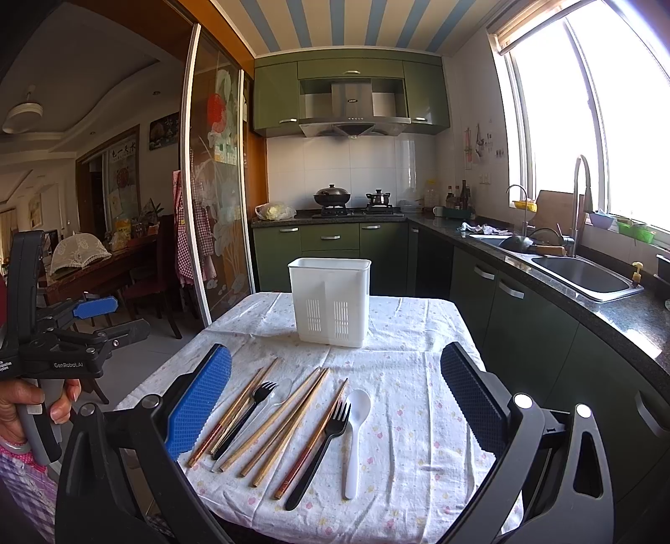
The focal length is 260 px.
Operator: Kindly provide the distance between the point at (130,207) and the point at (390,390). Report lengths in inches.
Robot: approx 148.3 inches
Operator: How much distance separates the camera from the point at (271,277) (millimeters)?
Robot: The depth is 2187 millimeters.
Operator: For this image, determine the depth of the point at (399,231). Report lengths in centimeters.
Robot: About 201.0 centimeters.
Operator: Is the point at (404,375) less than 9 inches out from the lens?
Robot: no
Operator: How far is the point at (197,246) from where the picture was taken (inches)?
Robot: It's about 49.8 inches away.
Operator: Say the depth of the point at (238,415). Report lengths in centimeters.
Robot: Approximately 31.1 centimeters.
